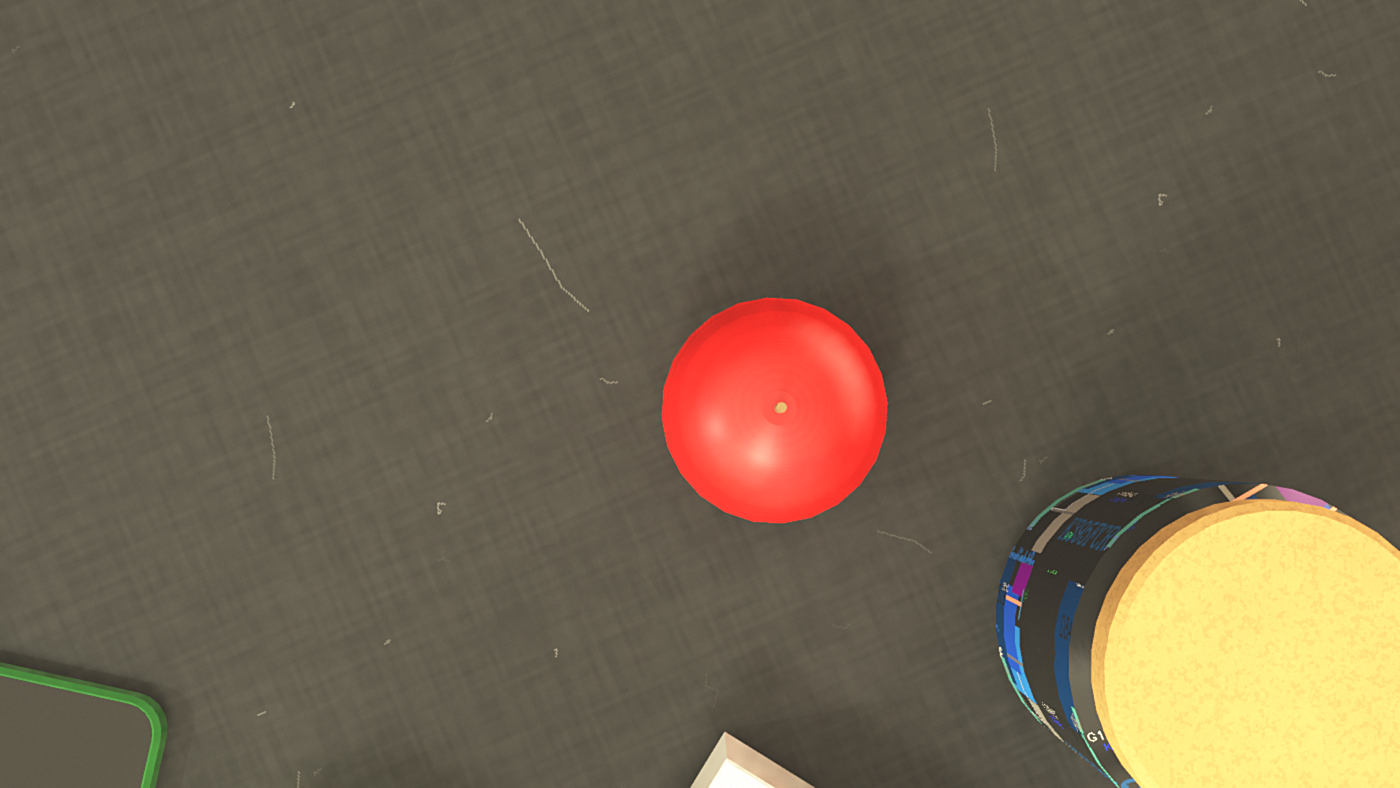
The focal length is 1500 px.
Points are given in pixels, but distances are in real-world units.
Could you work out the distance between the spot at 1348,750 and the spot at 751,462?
~0.150 metres.
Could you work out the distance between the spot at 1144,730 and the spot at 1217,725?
~0.016 metres.
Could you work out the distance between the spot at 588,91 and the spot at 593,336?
~0.071 metres.
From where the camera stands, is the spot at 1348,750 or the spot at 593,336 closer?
The spot at 1348,750.
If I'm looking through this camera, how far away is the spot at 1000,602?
~0.417 metres.
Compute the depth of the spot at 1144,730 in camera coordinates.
~0.318 metres.
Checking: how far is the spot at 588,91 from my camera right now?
~0.432 metres.
